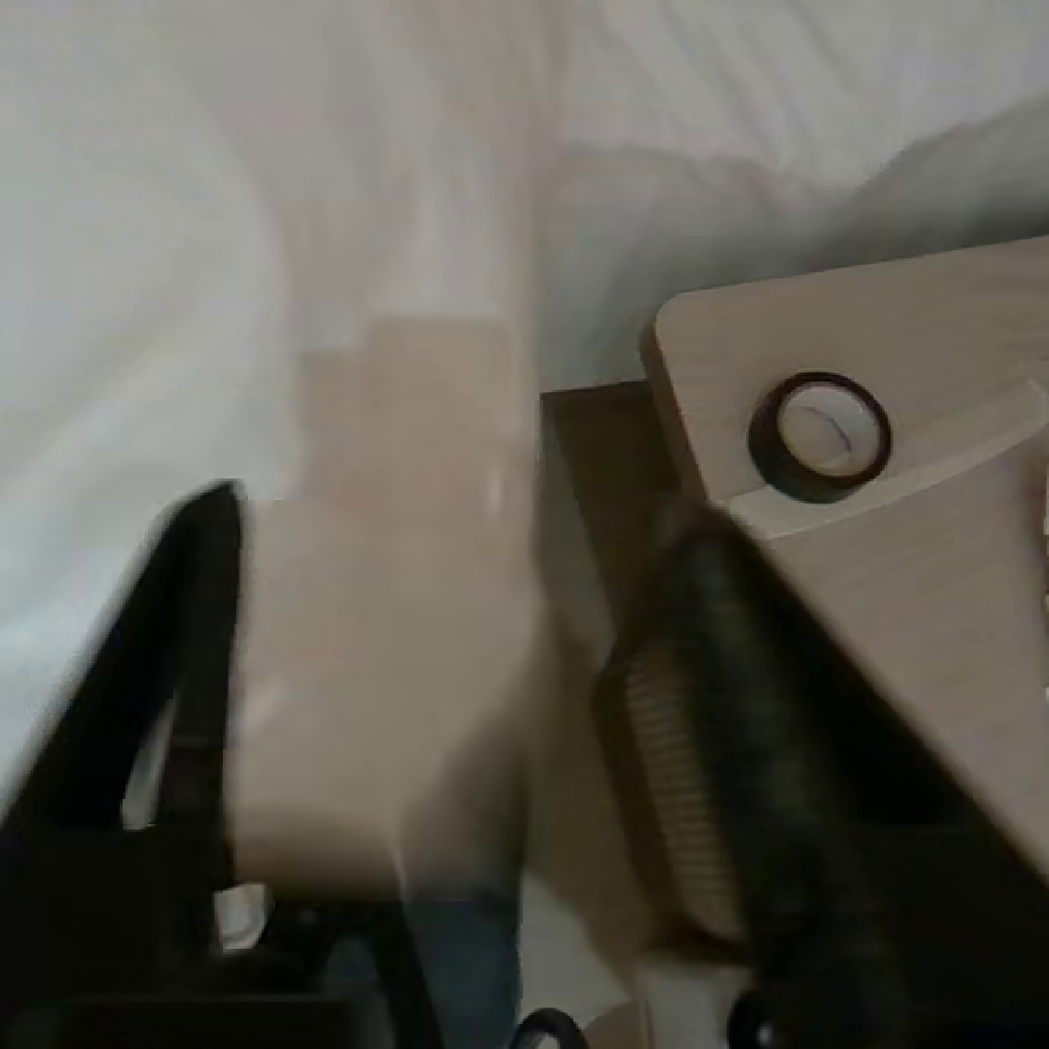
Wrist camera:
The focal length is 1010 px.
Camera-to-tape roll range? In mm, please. ~429mm
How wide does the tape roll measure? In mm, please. ~58mm
